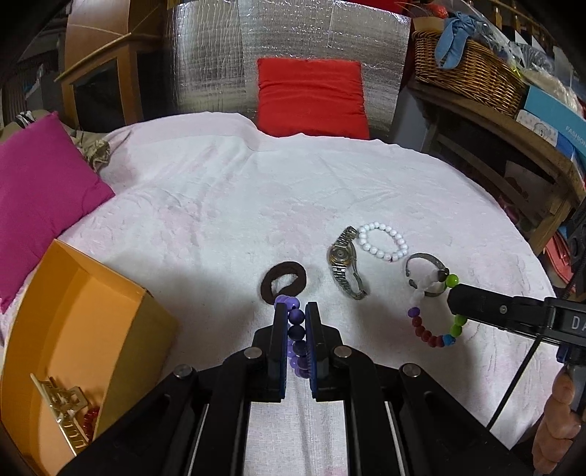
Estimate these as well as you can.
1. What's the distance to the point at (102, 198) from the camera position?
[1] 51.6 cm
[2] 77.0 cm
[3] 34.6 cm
3
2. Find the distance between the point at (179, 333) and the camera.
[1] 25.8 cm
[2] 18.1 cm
2
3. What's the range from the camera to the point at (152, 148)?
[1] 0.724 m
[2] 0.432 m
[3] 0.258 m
2
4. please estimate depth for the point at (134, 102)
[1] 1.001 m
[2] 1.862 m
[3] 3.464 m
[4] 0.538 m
4
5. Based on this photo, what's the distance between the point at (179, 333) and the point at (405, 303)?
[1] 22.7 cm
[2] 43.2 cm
1
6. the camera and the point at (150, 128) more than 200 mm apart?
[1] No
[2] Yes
2
